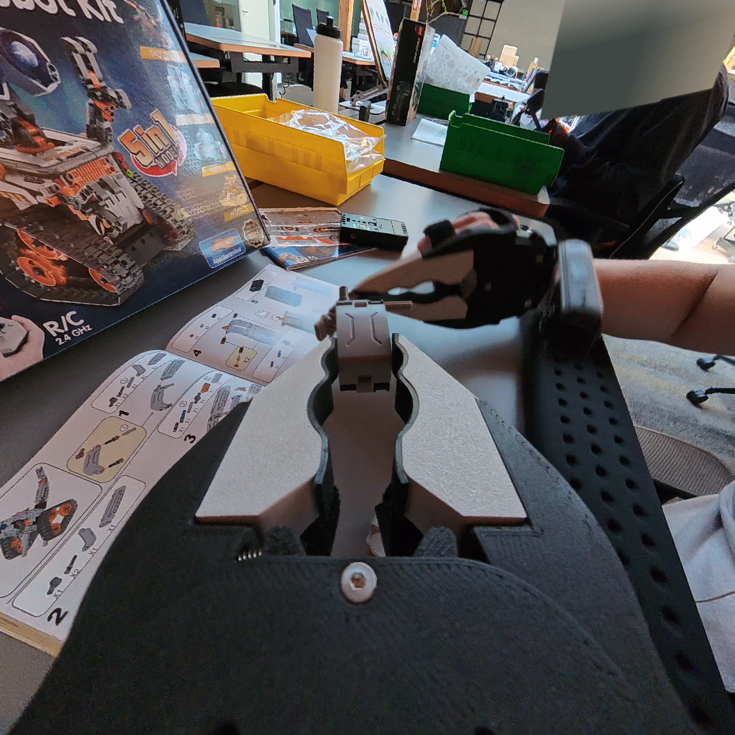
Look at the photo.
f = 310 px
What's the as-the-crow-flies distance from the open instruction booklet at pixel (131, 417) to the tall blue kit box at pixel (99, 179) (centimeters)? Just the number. 18.9
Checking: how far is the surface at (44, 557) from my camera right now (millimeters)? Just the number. 168
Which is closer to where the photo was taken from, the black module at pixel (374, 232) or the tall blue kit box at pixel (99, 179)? tall blue kit box
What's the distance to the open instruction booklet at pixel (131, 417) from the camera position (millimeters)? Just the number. 218
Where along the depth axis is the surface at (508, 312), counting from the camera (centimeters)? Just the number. 28.0
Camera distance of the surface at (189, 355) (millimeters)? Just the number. 277
